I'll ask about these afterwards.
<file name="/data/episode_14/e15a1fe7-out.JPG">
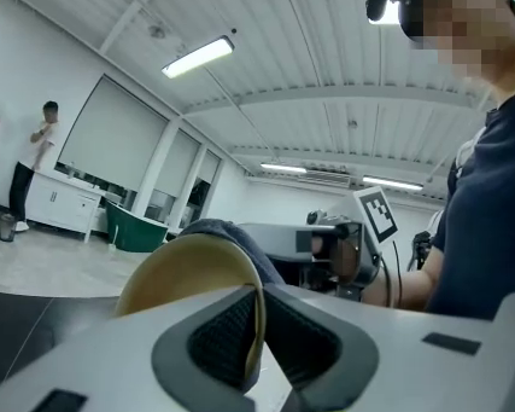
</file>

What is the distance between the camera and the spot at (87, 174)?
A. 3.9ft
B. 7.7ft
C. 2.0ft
B.
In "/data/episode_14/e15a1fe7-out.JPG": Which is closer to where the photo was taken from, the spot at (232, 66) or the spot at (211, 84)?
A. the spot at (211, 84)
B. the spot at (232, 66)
B.
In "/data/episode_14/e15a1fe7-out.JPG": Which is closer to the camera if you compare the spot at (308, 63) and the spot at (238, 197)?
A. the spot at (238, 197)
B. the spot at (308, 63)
B.
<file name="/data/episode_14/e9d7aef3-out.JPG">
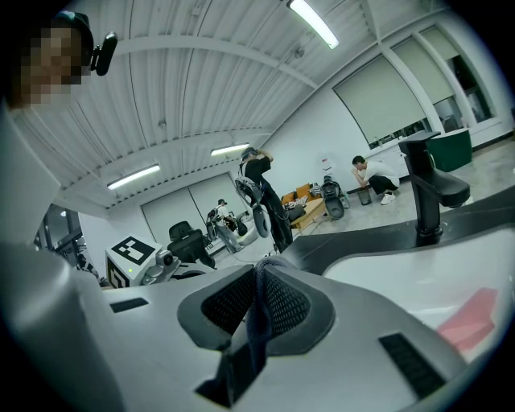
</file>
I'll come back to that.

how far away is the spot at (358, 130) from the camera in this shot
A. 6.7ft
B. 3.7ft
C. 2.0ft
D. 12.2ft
A.
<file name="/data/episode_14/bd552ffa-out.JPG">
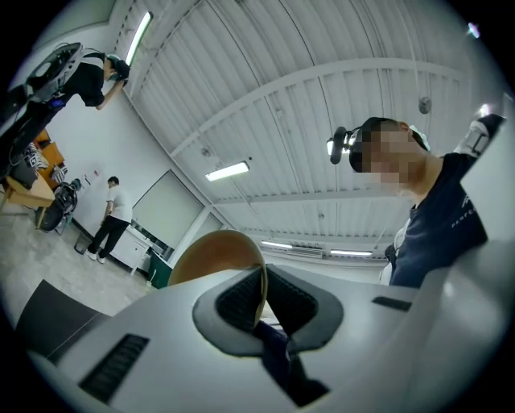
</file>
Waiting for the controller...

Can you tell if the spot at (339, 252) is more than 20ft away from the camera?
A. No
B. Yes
A.
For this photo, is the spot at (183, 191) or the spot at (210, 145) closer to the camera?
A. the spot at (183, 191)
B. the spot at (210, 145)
B.
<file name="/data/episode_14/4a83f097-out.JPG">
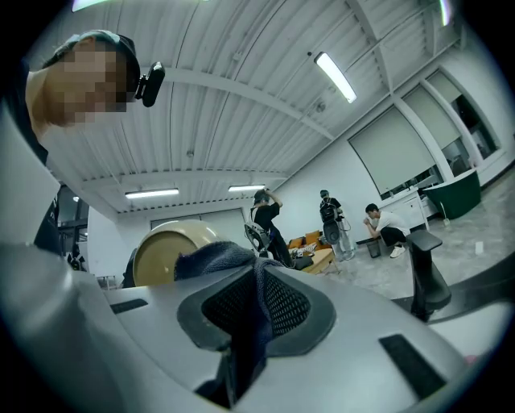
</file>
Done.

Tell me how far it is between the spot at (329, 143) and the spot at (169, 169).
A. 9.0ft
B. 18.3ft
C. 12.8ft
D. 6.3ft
C.
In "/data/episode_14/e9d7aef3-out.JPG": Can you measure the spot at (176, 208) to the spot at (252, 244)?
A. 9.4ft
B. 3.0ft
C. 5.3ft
A.
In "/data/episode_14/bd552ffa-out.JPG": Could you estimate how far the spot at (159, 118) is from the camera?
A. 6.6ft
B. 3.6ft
A.
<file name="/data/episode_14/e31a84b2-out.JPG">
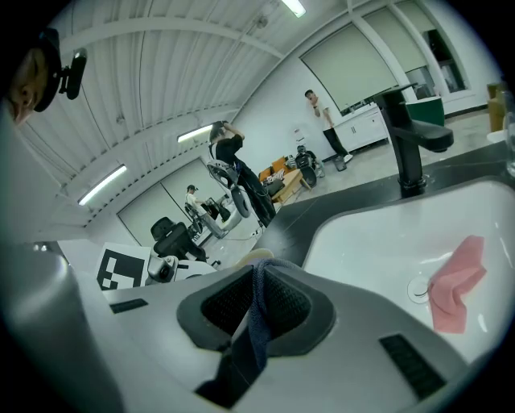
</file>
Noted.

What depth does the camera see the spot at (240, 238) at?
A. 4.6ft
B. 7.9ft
B.
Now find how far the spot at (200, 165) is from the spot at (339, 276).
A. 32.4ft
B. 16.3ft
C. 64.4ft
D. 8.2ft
B.
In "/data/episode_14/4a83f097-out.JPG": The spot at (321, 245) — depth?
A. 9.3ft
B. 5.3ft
A.
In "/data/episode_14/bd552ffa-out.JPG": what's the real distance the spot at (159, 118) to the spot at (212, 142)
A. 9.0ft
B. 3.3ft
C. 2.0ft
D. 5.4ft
D.
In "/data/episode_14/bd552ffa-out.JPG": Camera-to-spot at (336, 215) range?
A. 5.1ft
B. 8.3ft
B.
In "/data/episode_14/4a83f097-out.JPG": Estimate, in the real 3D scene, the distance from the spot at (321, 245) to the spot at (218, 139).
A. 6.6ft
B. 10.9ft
B.
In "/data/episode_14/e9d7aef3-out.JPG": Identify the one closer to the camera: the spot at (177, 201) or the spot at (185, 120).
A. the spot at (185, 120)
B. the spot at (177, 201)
A.
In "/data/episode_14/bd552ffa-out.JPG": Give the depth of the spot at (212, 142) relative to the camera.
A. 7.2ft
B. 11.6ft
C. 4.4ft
A.
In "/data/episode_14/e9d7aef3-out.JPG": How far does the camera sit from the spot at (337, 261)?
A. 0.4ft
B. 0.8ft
B.
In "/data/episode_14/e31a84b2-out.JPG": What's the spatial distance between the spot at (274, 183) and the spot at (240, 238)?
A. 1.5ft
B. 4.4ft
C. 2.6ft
B.
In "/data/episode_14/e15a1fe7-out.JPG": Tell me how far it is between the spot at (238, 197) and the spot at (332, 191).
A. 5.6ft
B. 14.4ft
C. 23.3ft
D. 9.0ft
D.
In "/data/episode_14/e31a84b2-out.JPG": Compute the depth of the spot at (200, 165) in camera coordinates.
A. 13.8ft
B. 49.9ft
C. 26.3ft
A.
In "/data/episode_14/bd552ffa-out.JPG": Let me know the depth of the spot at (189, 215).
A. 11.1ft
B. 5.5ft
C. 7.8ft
A.
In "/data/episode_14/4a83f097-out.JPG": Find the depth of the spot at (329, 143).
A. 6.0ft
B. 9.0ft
B.
